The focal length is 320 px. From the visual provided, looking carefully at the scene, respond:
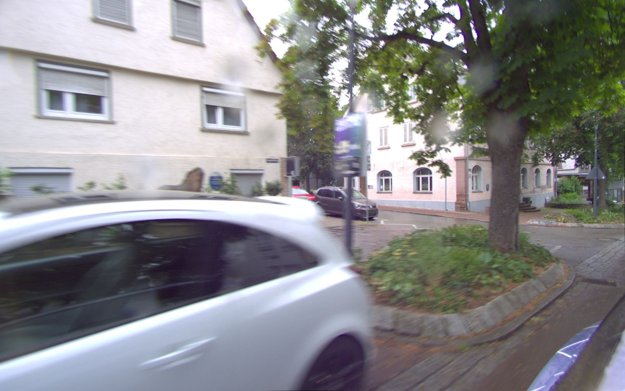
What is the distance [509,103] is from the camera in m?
6.49

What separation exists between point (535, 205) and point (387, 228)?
59.6 ft

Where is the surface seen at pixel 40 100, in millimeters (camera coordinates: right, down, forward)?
(-6889, -2260, 8318)

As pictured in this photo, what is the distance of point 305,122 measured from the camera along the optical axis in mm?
8618

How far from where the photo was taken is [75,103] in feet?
29.1

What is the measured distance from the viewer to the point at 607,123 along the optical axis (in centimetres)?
1750

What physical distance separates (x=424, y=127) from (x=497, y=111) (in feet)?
9.29

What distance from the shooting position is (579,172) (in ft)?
109

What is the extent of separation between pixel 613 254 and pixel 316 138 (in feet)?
113

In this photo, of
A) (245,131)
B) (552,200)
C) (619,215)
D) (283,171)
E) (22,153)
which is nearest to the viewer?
(22,153)

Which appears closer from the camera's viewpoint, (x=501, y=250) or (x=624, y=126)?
(x=501, y=250)

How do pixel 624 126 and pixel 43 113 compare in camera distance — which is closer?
pixel 43 113

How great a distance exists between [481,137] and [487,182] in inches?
663

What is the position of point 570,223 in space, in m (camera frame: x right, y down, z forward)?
(12.54, 1.45, 15.45)

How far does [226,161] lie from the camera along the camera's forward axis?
11.0 metres

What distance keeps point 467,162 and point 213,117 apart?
1610 cm

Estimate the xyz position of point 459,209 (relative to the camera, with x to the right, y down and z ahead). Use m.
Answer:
(9.63, 1.05, 20.59)

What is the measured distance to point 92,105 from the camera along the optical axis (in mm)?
9148

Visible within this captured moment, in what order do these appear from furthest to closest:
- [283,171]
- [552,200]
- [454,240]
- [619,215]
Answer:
[552,200] > [619,215] > [283,171] > [454,240]

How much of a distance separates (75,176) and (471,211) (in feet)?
65.8

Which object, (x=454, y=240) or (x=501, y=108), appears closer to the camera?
(x=501, y=108)

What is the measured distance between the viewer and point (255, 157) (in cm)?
1165

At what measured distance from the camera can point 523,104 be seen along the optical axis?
6.30 meters
